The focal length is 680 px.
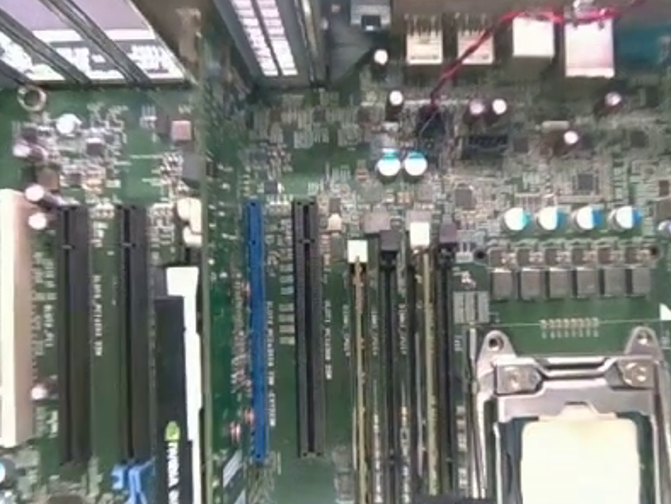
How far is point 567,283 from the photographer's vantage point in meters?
0.240

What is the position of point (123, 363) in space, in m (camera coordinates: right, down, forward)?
(-0.074, 0.039, 0.245)

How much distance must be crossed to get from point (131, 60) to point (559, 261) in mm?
162

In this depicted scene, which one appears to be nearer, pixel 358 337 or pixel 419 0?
pixel 419 0

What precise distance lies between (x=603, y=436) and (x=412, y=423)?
0.226 ft

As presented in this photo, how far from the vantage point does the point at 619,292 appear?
0.776 feet

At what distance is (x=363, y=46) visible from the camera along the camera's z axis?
9.62 inches

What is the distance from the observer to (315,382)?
24.2cm

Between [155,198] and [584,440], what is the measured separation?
17.7 centimetres

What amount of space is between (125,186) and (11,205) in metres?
0.037

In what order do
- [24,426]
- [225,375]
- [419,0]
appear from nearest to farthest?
1. [225,375]
2. [419,0]
3. [24,426]

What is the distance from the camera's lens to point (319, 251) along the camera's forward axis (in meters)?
0.245

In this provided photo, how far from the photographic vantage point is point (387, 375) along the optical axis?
0.242 metres

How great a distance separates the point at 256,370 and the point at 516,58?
138 millimetres

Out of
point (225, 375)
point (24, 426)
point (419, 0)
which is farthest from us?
point (24, 426)

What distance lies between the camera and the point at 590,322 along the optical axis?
0.240 meters

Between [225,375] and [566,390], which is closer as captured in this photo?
[225,375]

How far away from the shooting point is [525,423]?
0.234 meters

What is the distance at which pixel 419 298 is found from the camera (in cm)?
24.2

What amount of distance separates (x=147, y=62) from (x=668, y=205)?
0.191 m

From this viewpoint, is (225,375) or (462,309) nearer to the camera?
(225,375)

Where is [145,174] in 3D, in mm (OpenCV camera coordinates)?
(-67, -28, 251)

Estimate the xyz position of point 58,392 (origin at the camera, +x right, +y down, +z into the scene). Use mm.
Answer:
(-95, 49, 243)
